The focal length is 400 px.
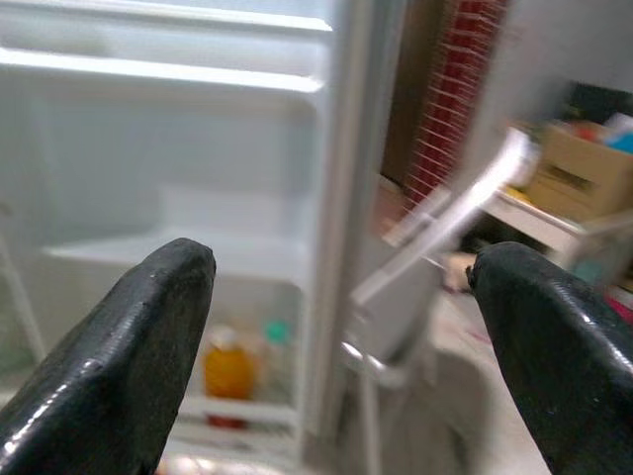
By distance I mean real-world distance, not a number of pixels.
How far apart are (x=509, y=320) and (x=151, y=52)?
0.368 meters

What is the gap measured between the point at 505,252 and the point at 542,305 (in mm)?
20

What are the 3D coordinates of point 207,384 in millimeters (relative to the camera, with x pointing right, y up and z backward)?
(-158, -222, -590)

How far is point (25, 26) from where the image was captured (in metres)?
0.352

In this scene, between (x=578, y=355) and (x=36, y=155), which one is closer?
(x=578, y=355)

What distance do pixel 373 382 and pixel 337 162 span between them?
16.93 inches

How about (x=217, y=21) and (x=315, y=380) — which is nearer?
(x=217, y=21)

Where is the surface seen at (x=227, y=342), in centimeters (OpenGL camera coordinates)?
(-12.3, -15.5, -57.0)

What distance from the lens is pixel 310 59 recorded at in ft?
1.148

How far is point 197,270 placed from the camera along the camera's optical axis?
3.35 inches

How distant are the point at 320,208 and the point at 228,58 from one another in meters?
0.168

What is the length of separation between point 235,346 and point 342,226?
26.8cm

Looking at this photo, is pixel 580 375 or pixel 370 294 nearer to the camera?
pixel 580 375

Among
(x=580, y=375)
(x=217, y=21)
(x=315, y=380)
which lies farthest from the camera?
(x=315, y=380)

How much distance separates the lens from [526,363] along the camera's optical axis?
3.04 inches

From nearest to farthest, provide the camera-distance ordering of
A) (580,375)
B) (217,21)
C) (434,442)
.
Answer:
(580,375) → (217,21) → (434,442)

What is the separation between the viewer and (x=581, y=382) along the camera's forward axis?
6.3 centimetres

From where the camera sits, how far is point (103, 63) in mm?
351

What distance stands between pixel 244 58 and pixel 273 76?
0.029 m

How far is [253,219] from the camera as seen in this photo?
19.34 inches

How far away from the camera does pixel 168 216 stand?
0.496m

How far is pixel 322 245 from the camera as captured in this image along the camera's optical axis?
0.439 m

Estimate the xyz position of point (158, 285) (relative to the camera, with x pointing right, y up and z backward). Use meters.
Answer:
(-0.028, -0.009, -0.071)
